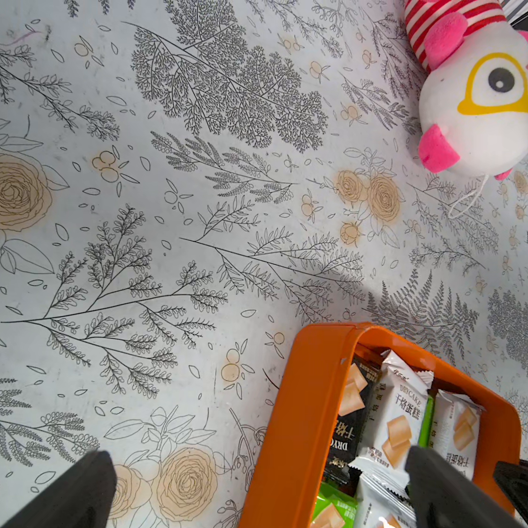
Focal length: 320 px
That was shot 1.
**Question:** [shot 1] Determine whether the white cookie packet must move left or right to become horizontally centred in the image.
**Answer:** left

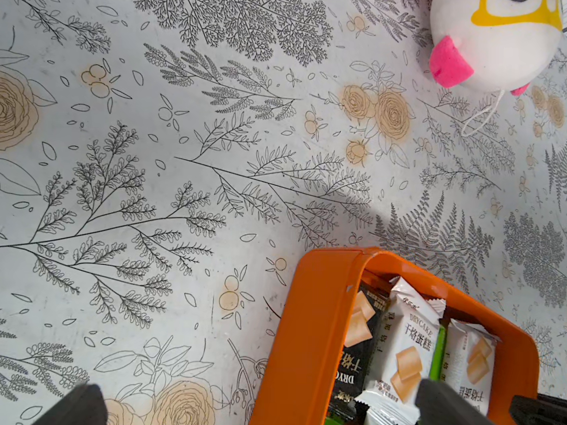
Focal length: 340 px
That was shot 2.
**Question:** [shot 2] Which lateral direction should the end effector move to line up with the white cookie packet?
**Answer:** right

